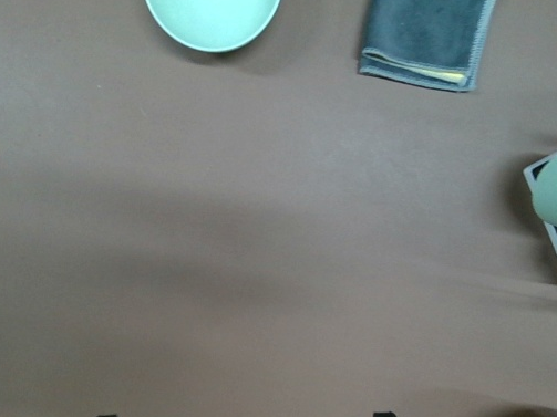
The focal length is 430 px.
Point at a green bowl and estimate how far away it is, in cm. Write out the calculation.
Location: (205, 23)
Edge pixels: (158, 24), (267, 24)
Span in the image = 267 - 158 = 109 px
Actual span ~ 10.6 cm
Depth = focal length * actual span / span in the image = 430 * 10.6 / 109 = 41.8 cm
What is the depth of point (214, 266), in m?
0.508
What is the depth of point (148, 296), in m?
0.519
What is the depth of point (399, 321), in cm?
51.1
